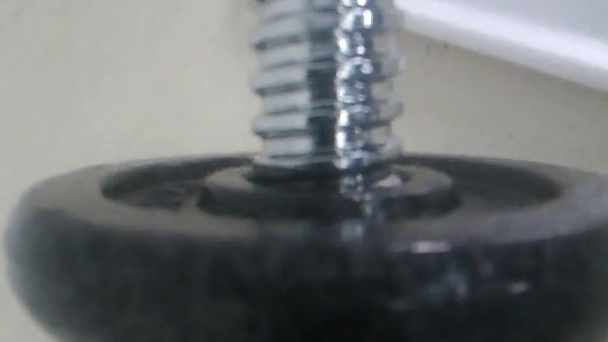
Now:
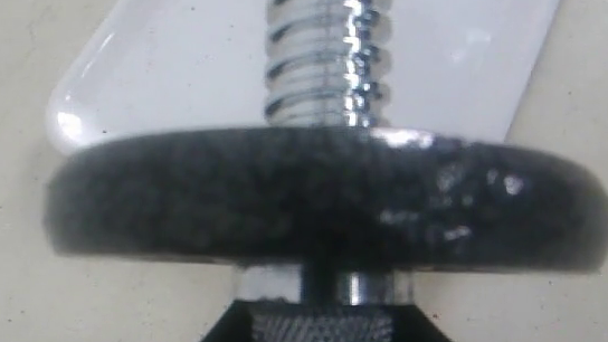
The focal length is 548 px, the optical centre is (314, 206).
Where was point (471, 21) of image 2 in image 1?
out of view
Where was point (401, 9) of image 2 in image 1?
out of view
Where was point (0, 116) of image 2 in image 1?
out of view
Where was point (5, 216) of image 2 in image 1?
[217, 59]
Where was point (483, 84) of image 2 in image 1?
out of view
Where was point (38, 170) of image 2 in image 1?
[244, 14]
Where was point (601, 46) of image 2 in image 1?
out of view
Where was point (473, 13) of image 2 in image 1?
out of view
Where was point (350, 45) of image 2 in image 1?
moved
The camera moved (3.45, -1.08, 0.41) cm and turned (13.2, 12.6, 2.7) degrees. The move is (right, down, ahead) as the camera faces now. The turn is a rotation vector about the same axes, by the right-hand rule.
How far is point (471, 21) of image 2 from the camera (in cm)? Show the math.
Match in image 1: out of view, so can't triangulate
Estimated depth ≈ 22.9 cm
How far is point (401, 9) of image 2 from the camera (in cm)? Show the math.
Match in image 1: out of view, so can't triangulate
Estimated depth ≈ 24.2 cm
